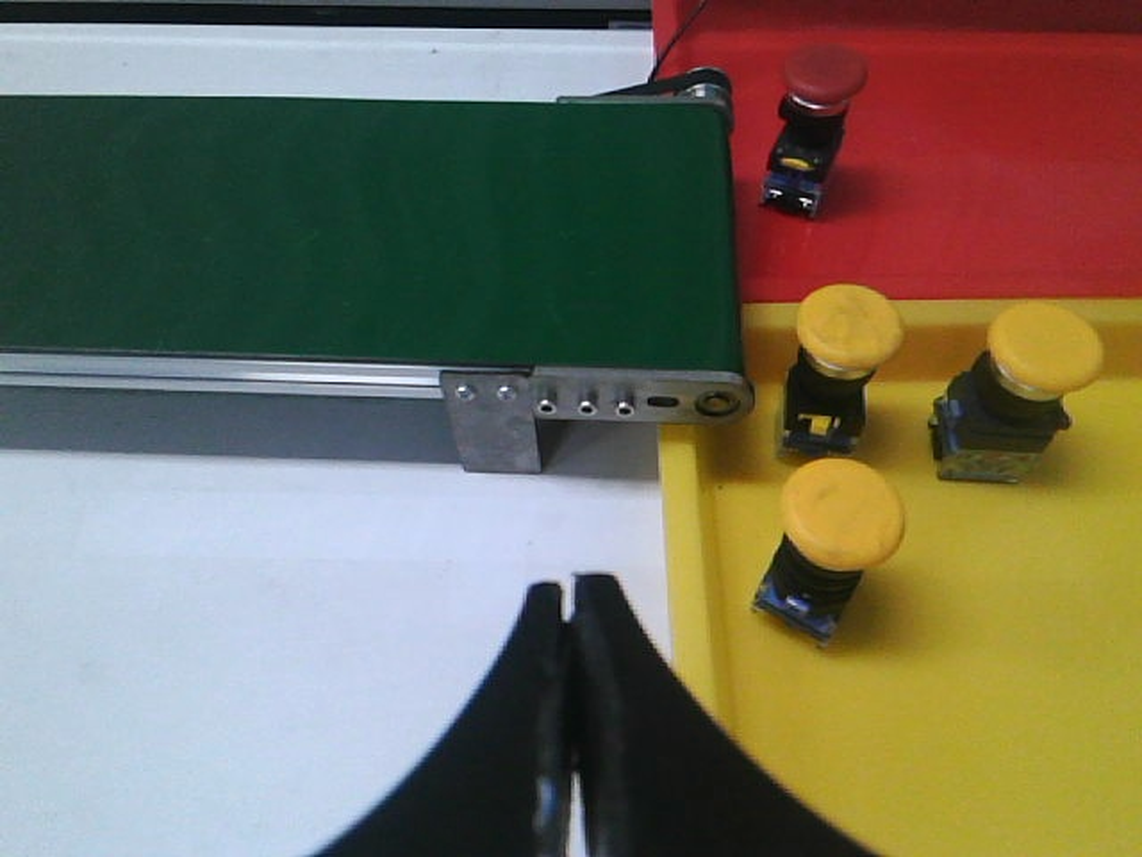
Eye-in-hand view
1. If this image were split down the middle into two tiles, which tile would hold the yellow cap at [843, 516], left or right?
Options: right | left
right
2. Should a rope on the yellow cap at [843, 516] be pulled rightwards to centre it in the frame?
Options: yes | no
no
